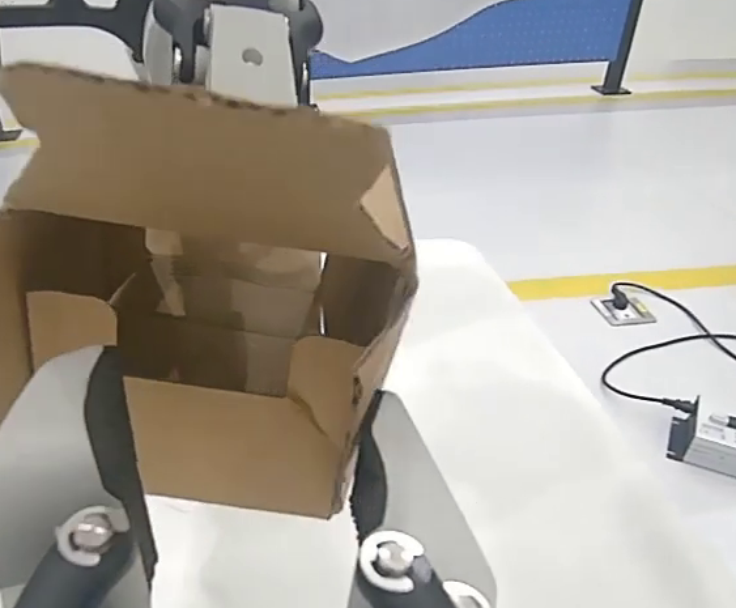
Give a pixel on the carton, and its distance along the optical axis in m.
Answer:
[221, 168], 0.108 m

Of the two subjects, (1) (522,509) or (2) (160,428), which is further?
(1) (522,509)

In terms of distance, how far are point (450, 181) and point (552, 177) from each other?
35.7 cm

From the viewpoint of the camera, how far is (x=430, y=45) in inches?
123.99

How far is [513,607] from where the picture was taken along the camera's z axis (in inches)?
12.59

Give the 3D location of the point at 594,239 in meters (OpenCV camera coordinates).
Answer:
(0.672, -0.183, 2.077)

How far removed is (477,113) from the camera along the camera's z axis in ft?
10.093

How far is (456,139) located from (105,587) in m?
2.826

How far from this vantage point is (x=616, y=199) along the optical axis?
2.311 meters

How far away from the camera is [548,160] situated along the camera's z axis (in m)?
2.605

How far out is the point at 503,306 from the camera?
1.932ft

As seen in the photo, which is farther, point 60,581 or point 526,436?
point 526,436

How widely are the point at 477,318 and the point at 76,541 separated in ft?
1.658

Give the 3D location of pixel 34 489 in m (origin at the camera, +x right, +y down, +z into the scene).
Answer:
(-0.051, 0.028, 0.087)

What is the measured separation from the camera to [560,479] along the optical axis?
16.04 inches

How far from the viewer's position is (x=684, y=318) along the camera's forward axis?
5.659 feet

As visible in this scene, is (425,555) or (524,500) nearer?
(425,555)

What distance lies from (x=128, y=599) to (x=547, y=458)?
1.244 ft
